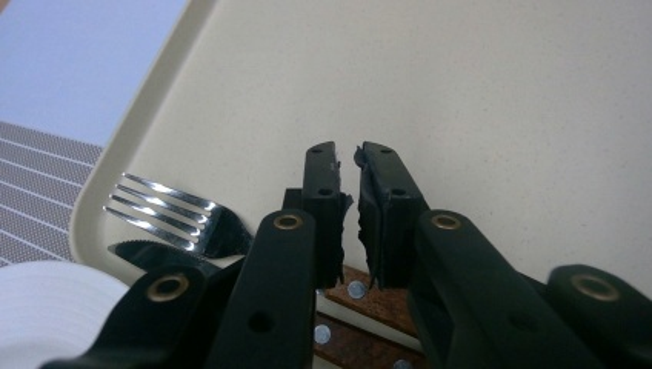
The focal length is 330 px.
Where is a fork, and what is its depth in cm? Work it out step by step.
Pixel: (216, 237)
Edges: (170, 243), (188, 194)
Span in pixels = √((188 − 170)² + (243 − 194)²) = 52 px
Physical span ≈ 2.3 cm
Distance from the camera = focal length × physical span / span in pixels = 330 × 2.3 / 52 = 14.6 cm
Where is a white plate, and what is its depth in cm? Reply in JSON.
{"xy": [60, 295], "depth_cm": 12.0}
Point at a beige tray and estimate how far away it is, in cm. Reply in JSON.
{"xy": [498, 88], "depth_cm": 13.4}
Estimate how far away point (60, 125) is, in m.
0.207
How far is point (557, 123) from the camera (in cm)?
12.4
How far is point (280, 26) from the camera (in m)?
0.180
